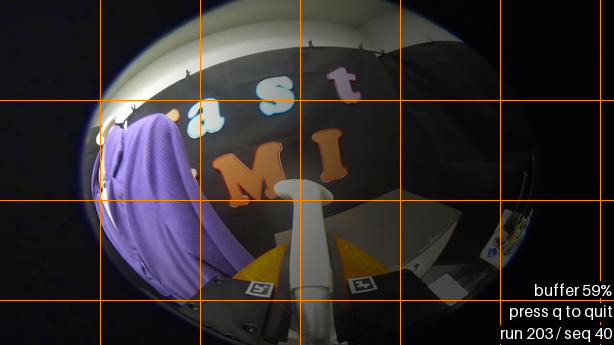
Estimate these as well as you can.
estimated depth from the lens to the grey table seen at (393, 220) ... 41.2 cm.
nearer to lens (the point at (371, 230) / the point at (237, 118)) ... The point at (371, 230).
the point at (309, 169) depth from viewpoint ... 84.3 cm.
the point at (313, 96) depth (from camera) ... 76.1 cm.
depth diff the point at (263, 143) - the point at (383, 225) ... 35.4 cm.
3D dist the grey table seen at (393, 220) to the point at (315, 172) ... 52.8 cm.
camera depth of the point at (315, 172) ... 85.5 cm.
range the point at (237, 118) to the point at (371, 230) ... 82.1 cm.
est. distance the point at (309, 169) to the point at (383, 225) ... 53.6 cm.
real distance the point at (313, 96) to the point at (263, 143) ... 40.6 cm.
